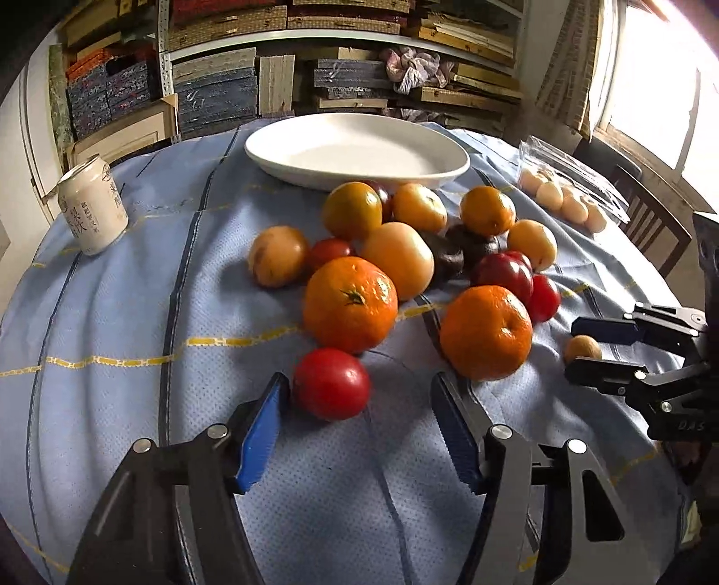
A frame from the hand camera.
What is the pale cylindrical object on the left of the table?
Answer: It is a drink can.
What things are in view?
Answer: Fruit, tomatoes, plate, can, clear container, chair, shelves, grippers
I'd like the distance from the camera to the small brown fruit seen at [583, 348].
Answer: 0.129 m
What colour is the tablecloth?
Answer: Blue, with yellow and dark lines
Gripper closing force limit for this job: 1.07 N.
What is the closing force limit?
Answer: The gripper's closing force limit is 1.07 N.
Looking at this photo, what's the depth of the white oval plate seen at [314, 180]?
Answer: 0.207 m
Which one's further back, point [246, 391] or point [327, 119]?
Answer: point [327, 119]
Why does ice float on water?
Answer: Ice floats because it is less dense than liquid water.
